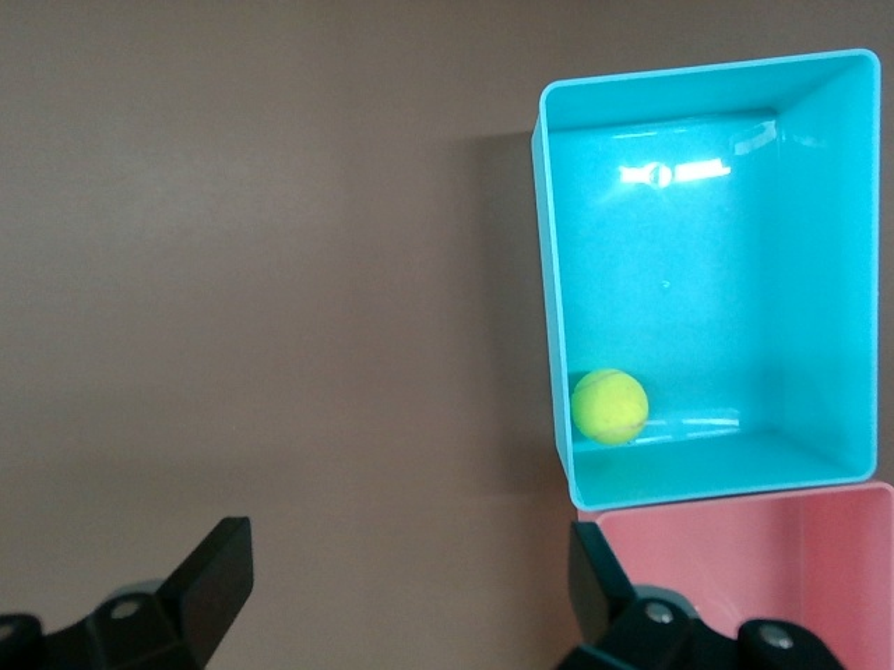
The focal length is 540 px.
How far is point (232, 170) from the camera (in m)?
0.478
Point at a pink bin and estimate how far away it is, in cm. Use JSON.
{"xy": [802, 557], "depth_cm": 53.4}
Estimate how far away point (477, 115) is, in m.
0.475
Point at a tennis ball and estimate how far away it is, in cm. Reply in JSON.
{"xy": [609, 404], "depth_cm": 45.1}
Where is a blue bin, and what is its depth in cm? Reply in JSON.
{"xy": [708, 194], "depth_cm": 48.8}
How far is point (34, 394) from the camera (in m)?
0.501
